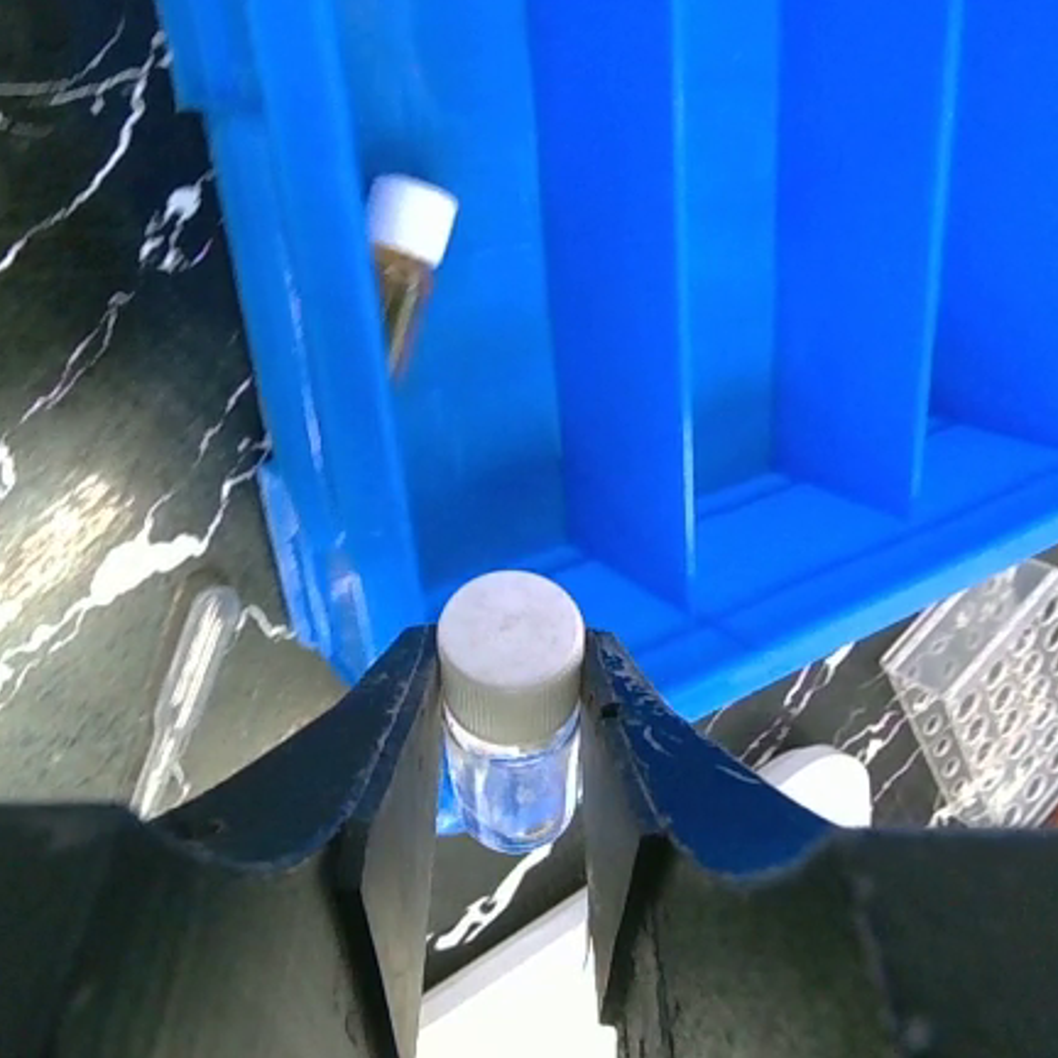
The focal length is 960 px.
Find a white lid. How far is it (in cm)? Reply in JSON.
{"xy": [410, 209], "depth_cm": 21.2}
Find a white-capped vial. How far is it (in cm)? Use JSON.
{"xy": [508, 635], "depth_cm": 13.7}
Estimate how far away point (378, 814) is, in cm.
8.0
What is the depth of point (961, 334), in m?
0.334
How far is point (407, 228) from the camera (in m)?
0.213
